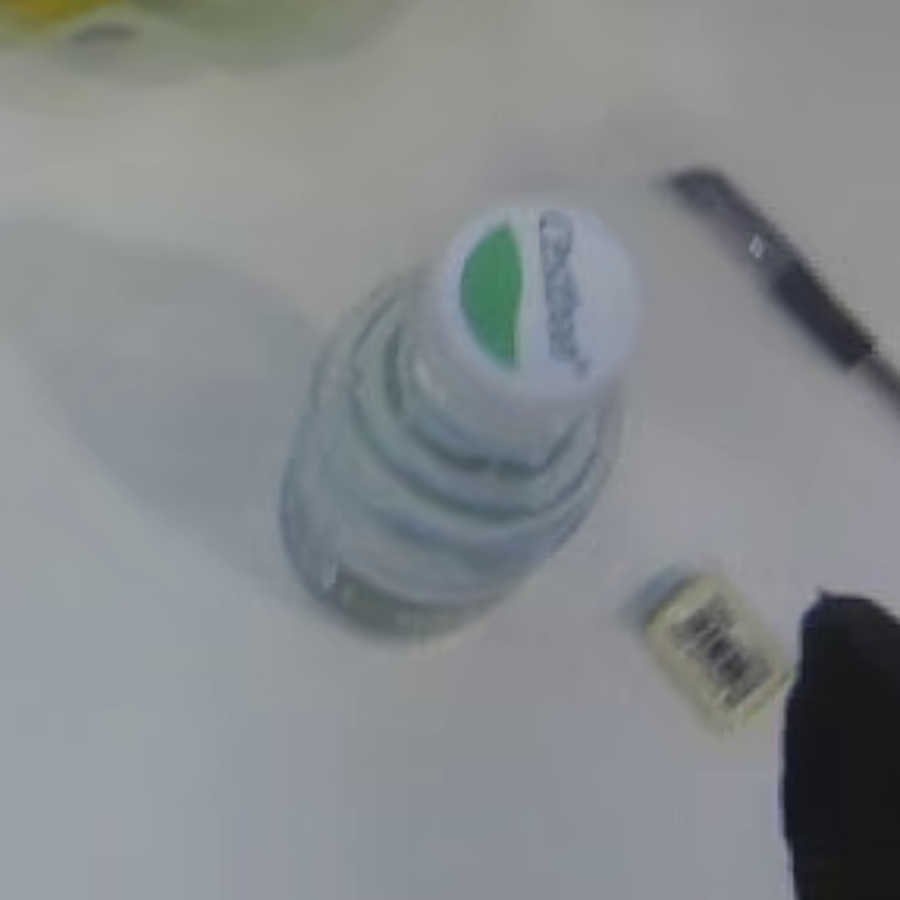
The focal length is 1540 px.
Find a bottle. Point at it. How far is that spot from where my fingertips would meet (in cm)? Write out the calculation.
Where the fingertips would meet: pixel (375, 714), depth ≈ 12.0 cm
Bottle: pixel (453, 459), depth ≈ 25.1 cm
Ahead = object depth − fingertip depth = 25.1 − 12.0 = 13.1 cm
Right of the fingertips ≈ 1.5 cm
Down from the fingertips ≈ -0.7 cm
Straight-line distance = √(ahead² + right² + down²) = √(13.1² + 1.5² + (-0.7)²) = 13.2 cm
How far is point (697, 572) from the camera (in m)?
0.387
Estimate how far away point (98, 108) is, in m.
0.411
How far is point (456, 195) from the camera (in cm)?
41.4
